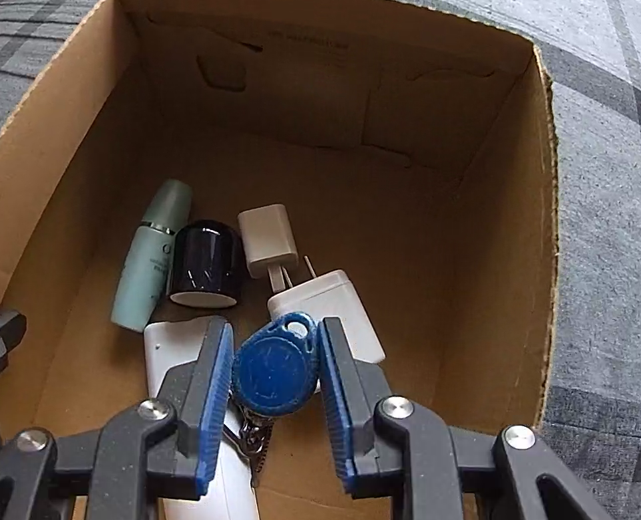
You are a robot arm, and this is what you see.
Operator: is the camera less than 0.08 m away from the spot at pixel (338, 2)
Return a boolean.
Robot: false
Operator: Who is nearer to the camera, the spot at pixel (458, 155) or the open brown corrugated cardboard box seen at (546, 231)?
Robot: open brown corrugated cardboard box seen at (546, 231)
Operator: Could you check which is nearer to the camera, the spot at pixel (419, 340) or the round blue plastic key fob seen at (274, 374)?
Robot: round blue plastic key fob seen at (274, 374)
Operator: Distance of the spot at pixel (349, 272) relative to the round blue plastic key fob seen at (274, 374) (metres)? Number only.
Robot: 0.122
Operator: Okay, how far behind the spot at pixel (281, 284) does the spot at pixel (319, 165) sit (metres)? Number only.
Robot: 0.047
